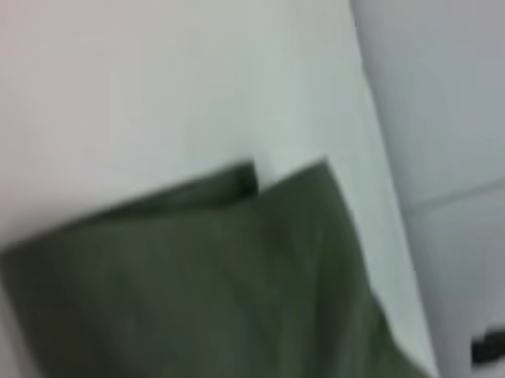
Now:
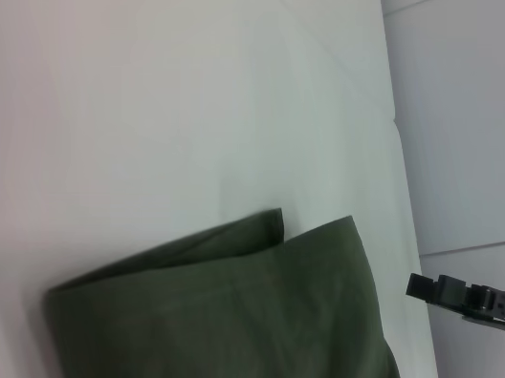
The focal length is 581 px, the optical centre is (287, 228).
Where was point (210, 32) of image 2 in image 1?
out of view
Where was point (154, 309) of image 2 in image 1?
[124, 260]
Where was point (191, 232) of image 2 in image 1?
[159, 185]
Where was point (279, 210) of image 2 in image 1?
[252, 160]
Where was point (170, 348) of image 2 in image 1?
[146, 301]
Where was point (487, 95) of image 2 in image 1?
[453, 41]
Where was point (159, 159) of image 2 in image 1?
[115, 106]
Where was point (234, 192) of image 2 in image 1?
[202, 143]
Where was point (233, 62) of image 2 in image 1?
[188, 5]
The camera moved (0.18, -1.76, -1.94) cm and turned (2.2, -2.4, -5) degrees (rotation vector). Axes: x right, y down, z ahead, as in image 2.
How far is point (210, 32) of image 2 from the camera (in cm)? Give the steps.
Same point in image 1: out of view, so can't triangulate
Depth by eye ≈ 37.7 cm
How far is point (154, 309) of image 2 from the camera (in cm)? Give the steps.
Same point in image 1: (124, 260)
Lens distortion: small
Without the rotation = (124, 260) rotated by (-2.2, 2.4, 5) degrees = (146, 269)
Shift in y = 269 − 309 = -40 px
Pixels from centre = 269 − 228 = 41 px
Depth = (focal length × move down − pixels from centre × move ahead) ÷ shift = (581 × (-1.76) − 41 × (-1.94)) ÷ (-40) = (-1022.56 − (-79.54)) ÷ (-40) = -943.02 ÷ (-40) = 23.6 cm
